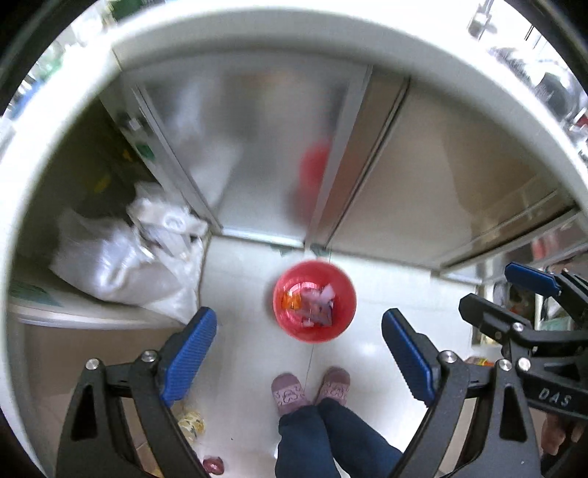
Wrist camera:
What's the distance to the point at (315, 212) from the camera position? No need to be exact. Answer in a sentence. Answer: Looking through the camera, the point at (315, 212) is about 536 millimeters away.
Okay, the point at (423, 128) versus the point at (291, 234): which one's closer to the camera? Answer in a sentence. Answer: Of the point at (423, 128) and the point at (291, 234), the one in front from the camera's view is the point at (423, 128).
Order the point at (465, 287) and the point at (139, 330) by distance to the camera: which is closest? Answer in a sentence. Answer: Depth-wise, of the point at (465, 287) and the point at (139, 330), the nearer is the point at (139, 330).
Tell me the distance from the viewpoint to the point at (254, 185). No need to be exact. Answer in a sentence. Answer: Seen from the camera, the point at (254, 185) lies at a depth of 462 millimeters.
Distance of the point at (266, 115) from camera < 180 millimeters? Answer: No
